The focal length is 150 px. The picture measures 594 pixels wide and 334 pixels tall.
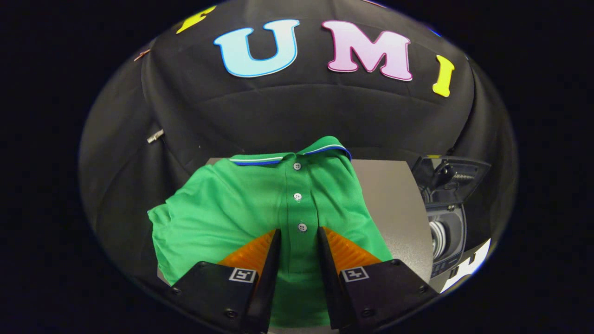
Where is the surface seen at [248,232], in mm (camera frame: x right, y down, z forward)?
(-49, 64, 126)

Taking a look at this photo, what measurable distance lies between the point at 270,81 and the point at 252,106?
0.156 metres

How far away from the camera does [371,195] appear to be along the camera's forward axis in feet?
0.644

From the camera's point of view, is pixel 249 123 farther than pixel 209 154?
No

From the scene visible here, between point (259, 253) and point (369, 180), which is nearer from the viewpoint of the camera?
point (259, 253)

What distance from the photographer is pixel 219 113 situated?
597 mm

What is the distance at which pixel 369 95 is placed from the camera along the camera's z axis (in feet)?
1.748

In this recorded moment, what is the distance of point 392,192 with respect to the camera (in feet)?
0.640

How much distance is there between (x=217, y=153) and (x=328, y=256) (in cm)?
90.9

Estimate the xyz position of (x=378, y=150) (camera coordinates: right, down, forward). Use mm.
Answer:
(439, -144, 775)

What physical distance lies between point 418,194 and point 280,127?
0.640m

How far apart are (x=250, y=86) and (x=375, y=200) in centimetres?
63.7

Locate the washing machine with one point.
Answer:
(445, 232)

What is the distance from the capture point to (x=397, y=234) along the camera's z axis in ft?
0.492

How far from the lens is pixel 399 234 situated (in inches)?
5.87

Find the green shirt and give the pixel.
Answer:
(260, 213)

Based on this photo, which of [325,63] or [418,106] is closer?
[325,63]

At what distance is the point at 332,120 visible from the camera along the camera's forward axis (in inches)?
25.68

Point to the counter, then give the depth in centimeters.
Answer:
(394, 208), 17.6 centimeters

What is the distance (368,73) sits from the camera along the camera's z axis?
45.1cm
